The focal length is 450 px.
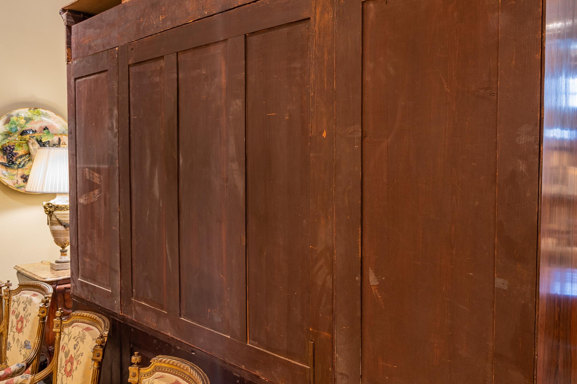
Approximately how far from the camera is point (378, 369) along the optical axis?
1.35 meters

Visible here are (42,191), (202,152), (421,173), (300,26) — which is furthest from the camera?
(42,191)

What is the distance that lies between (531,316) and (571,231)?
0.30 m

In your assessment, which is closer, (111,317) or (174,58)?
(174,58)

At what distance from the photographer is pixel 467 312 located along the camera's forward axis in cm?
114

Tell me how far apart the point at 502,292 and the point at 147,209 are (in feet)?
5.98

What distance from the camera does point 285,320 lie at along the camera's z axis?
165 centimetres

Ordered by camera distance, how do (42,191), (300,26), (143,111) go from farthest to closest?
(42,191) > (143,111) > (300,26)

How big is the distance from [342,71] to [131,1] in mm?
1527

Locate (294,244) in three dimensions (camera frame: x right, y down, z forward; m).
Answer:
(0.02, 0.19, 1.61)

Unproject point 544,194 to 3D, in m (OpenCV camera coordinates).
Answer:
(0.60, 0.01, 1.00)

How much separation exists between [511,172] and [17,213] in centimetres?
446

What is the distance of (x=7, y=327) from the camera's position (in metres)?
3.16

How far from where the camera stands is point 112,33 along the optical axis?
101 inches

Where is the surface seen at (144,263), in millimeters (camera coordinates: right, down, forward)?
(-743, 370, 2441)

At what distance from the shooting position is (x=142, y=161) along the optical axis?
2419mm

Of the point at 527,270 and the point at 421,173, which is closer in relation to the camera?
the point at 527,270

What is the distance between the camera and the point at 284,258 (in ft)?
5.42

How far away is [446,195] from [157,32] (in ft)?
5.52

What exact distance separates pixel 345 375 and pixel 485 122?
0.89m

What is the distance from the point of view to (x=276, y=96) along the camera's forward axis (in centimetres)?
165

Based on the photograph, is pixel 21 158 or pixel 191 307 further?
pixel 21 158

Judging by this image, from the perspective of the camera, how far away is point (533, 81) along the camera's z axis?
982 millimetres
